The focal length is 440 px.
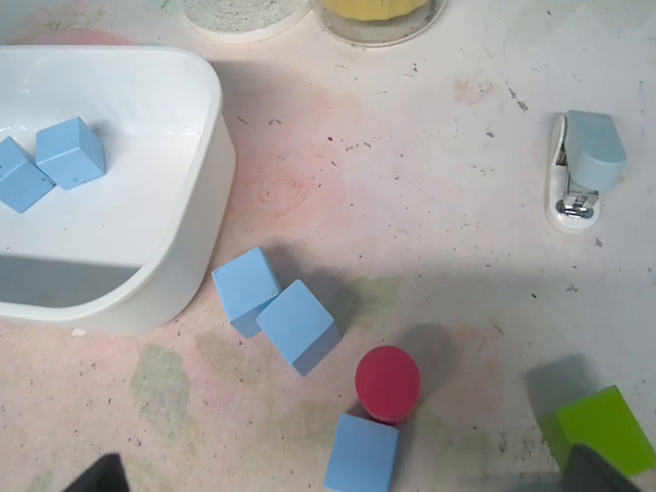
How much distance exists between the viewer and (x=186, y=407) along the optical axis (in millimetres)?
245

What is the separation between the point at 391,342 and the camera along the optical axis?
0.24 m

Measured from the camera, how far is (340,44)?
34.8cm

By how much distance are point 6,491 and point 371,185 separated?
254 millimetres

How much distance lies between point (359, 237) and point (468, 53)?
0.17 meters

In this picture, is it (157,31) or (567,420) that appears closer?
(567,420)

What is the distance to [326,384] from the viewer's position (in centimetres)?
24.0

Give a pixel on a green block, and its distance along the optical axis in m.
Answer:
(605, 430), 0.186 m

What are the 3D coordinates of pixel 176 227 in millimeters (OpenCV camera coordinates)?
(-72, -8, 214)

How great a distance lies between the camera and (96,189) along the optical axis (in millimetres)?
316

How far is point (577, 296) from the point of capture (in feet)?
0.79

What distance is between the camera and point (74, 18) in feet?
1.39

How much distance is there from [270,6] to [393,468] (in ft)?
1.12

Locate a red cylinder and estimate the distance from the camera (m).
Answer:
(386, 384), 0.206 m

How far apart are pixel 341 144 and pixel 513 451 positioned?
0.643 ft

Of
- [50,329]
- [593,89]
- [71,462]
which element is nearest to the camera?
[71,462]

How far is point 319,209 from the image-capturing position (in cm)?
28.5

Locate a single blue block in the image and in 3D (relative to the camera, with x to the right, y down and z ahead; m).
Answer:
(361,460), at (0.016, 0.090, 0.208)

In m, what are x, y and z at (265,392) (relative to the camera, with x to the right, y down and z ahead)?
(-0.033, 0.072, 0.242)

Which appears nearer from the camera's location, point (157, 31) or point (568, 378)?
point (568, 378)
